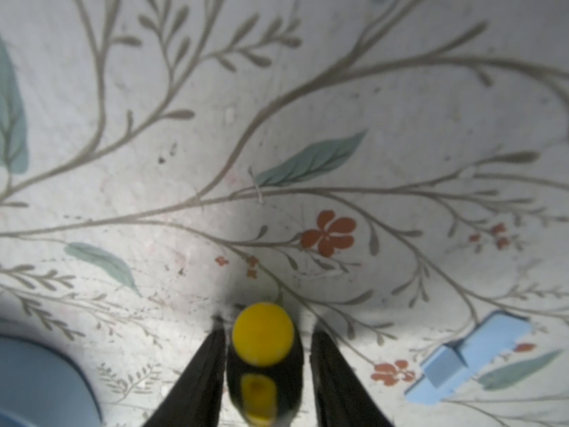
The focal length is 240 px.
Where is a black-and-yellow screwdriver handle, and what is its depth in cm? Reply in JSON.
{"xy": [262, 333], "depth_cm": 7.6}
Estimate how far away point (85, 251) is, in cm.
7.9
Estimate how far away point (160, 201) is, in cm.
7.0
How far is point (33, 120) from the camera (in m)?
0.06
